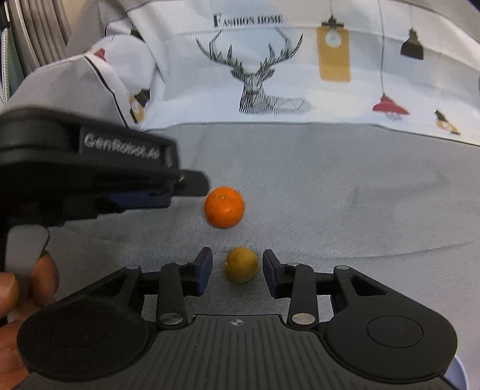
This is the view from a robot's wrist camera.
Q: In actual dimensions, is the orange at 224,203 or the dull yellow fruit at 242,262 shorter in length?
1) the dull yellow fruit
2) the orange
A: 1) the dull yellow fruit
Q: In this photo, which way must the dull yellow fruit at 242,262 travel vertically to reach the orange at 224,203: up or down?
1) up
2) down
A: 1) up
